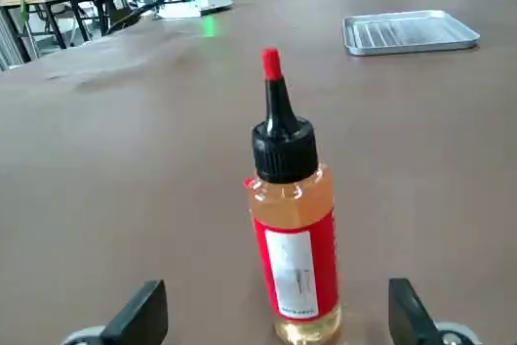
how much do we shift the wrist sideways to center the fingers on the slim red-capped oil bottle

right by 0.5 centimetres

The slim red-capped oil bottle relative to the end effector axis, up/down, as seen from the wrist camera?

up by 4.4 centimetres

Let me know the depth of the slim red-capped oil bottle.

13.0 centimetres

